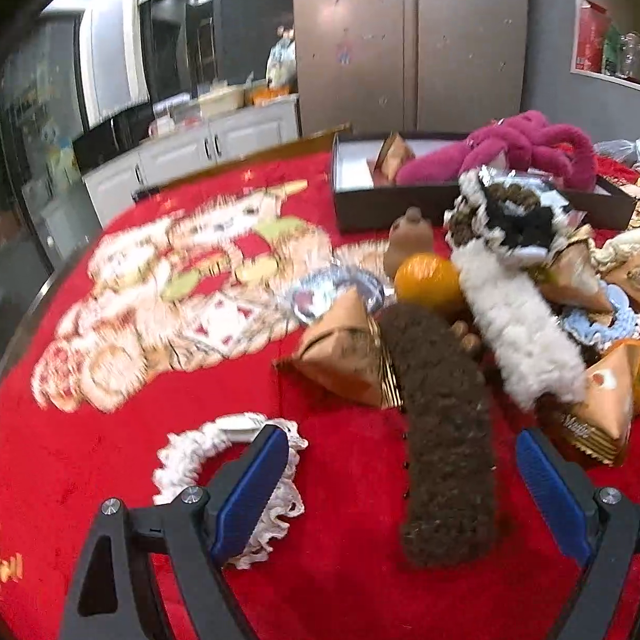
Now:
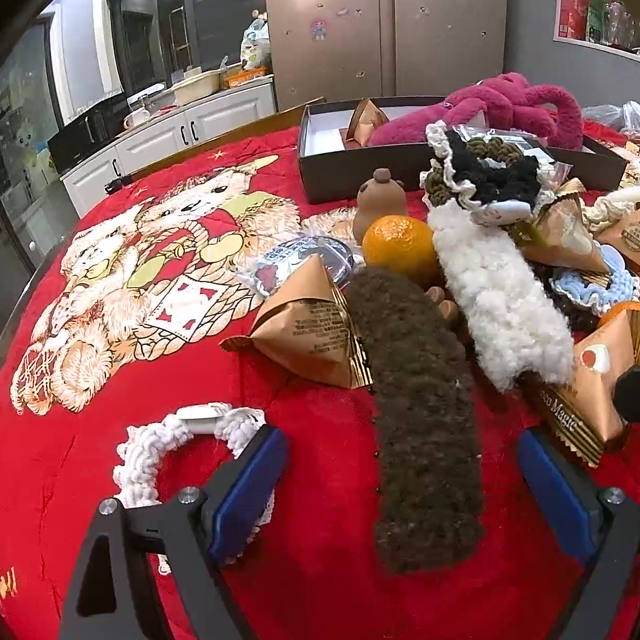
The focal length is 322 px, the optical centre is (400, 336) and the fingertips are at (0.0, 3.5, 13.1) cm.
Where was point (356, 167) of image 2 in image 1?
[386, 202]
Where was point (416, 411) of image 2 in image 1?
[444, 427]
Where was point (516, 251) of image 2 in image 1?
[534, 291]
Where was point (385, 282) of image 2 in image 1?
[418, 317]
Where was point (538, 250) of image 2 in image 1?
[551, 289]
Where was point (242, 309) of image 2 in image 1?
[280, 330]
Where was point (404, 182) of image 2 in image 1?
[431, 221]
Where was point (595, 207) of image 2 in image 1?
[604, 249]
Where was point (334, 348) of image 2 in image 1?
[369, 372]
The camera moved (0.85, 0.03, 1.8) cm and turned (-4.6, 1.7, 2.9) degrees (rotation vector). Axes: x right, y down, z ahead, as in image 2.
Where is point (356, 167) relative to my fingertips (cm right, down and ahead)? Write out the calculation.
Match in image 1: (386, 202)
Lens distortion: too large to triangulate
Estimated depth ≈ 20.4 cm
Right of the camera ≈ -3.1 cm
Down from the camera ≈ -12.0 cm
From the fingertips = (right, down, depth) − fingertips = (-3.1, -12.0, 20.4) − (0.0, 3.5, 13.1) = (-3.1, -15.5, 7.3) cm
Would closing now pinch that exact spot? no
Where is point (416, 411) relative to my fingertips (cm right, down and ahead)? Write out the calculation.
Match in image 1: (444, 427)
Lens distortion: too large to triangulate
Estimated depth ≈ 8.9 cm
Right of the camera = (x − centre x) × depth / focal length = (416 − 400) × 8.9 / 322 = 0.4 cm
Down from the camera = (y − centre y) × depth / focal length = (411 − 336) × 8.9 / 322 = 2.1 cm
From the fingertips = (right, down, depth) − fingertips = (0.4, 2.1, 8.9) − (0.0, 3.5, 13.1) = (0.4, -1.4, -4.2) cm
Would closing now pinch that exact spot? no
